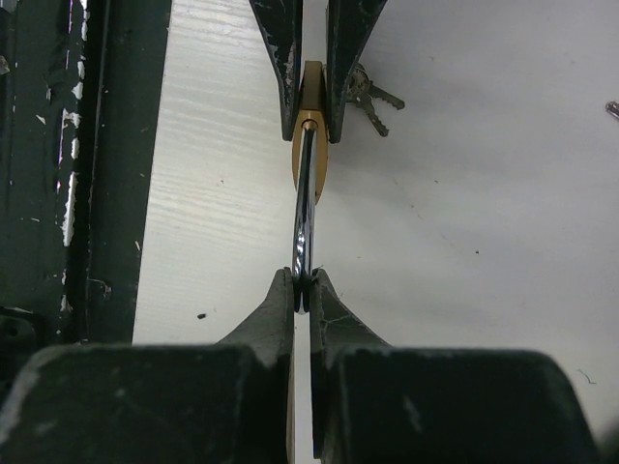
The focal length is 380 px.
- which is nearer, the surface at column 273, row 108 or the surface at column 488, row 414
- the surface at column 488, row 414
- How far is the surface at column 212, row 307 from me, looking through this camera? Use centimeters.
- 24.5 centimetres
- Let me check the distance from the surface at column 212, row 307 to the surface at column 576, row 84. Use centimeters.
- 25.6 centimetres
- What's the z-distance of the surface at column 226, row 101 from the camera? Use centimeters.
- 22.0 centimetres
